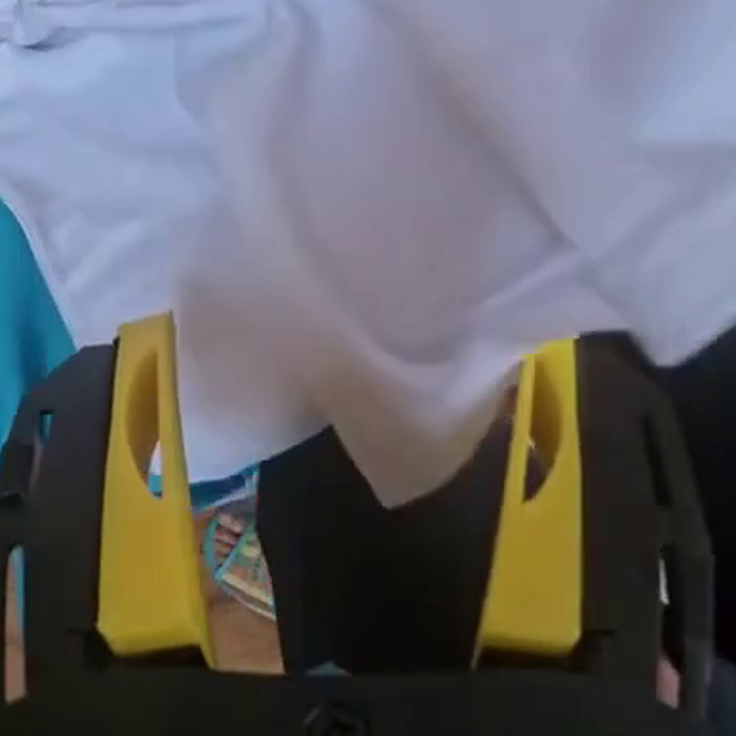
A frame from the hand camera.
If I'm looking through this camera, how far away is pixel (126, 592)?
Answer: ~0.067m
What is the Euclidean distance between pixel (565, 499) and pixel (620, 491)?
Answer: ~0.009m
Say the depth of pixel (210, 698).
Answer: ~0.052m
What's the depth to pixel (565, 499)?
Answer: ~0.078m
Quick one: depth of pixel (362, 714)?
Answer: ~0.051m
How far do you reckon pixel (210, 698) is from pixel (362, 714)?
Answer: ~0.016m
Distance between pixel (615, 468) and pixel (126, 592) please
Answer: ~0.075m
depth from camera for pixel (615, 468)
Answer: ~0.081m
